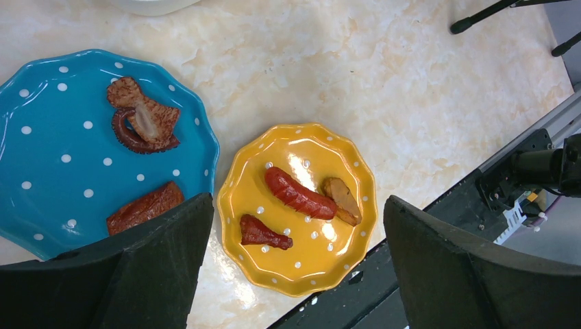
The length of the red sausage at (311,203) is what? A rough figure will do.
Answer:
Roughly 89 mm.
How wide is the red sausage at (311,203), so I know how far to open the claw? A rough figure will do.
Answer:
Probably around 25 mm.
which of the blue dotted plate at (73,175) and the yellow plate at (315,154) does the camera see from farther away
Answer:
The yellow plate is the more distant one.
